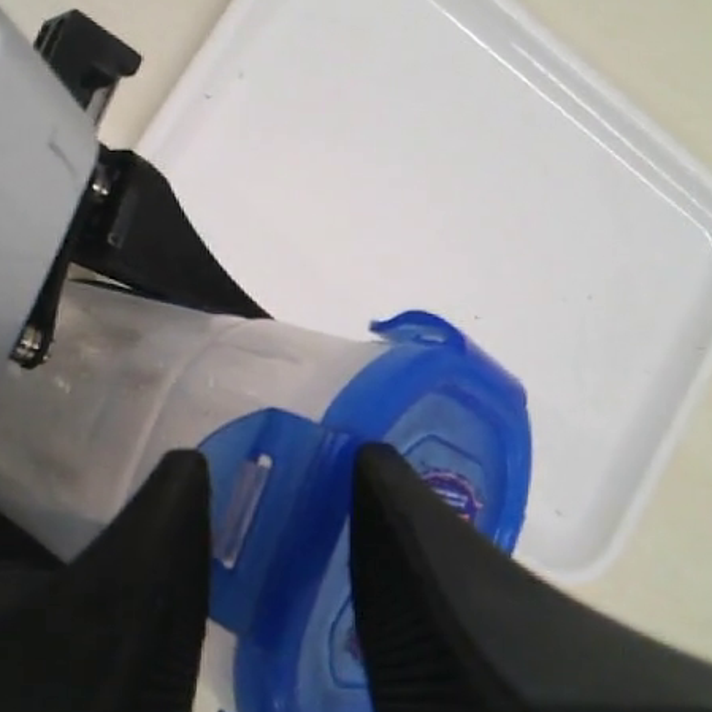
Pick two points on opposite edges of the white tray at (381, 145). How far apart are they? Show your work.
True span: about 26.0 cm
Edge pixels: (223, 19), (679, 422)
Span in pixels = sqrt((679 - 223)^2 + (422 - 19)^2) = 609 px
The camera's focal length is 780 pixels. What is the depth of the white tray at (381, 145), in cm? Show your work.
Distance = focal length * true span / span in pixels = 780 * 26.0 / 609 = 33.3 cm
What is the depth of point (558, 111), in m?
0.334
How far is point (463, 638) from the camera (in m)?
0.065
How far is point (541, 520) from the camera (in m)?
0.331
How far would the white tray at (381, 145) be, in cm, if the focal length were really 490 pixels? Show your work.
Distance = focal length * true span / span in pixels = 490 * 26.0 / 609 = 20.9 cm
